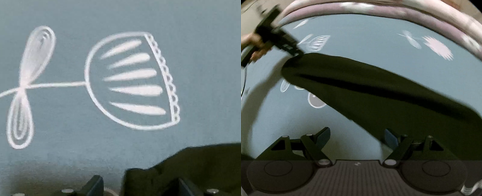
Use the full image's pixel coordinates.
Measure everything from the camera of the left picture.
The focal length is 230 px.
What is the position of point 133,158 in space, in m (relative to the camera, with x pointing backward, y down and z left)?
(-0.180, 0.049, -0.010)

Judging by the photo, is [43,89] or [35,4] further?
[35,4]

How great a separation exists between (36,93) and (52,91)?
14 mm

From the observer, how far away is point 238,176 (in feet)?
0.513

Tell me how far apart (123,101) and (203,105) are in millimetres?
78

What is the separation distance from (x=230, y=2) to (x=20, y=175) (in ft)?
1.119

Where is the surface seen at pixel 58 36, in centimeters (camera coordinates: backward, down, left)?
(-22.1, -6.4, 6.4)

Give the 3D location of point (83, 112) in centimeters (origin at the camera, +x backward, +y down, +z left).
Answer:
(-19.1, 1.2, 3.2)

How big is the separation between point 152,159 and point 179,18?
0.168 m

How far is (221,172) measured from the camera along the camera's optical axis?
0.534ft

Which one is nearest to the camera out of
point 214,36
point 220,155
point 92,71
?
point 220,155

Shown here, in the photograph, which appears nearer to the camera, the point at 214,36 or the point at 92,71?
the point at 92,71

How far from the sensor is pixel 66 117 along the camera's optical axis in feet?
0.616

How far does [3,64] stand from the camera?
201 millimetres

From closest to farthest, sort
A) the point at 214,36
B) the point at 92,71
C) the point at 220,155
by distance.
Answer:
the point at 220,155 → the point at 92,71 → the point at 214,36

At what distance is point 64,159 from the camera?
0.173 meters

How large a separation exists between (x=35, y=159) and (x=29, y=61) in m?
0.094

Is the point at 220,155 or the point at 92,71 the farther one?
the point at 92,71

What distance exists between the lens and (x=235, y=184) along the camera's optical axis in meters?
0.153

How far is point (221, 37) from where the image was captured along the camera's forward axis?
0.822ft

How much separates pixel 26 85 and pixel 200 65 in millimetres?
175

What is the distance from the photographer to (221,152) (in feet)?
0.576

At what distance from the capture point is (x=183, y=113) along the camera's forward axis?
20.1 cm
